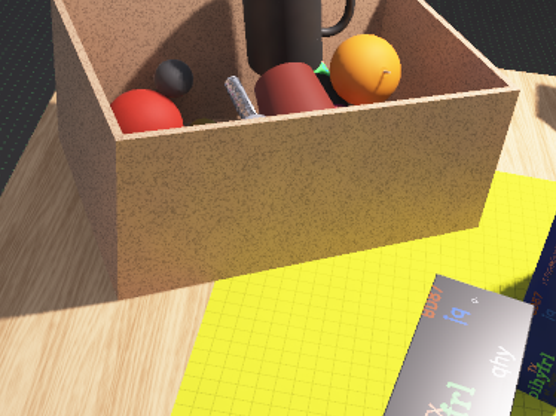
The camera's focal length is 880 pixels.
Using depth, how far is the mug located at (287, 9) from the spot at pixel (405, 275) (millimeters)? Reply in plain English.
Around 281mm, point to point.
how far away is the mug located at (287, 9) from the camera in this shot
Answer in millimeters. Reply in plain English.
842mm from the camera.
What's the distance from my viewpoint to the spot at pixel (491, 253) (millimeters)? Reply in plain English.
Depth: 884mm.
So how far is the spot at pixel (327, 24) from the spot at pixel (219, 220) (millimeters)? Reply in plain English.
Just about 333mm.
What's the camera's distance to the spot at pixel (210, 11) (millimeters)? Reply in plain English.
About 930mm.
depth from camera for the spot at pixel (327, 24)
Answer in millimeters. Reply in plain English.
Its depth is about 995mm.
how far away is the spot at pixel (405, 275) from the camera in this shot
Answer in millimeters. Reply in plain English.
The spot at pixel (405, 275) sits about 845mm away.
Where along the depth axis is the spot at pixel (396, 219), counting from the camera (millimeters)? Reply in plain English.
The spot at pixel (396, 219) sits about 857mm away.
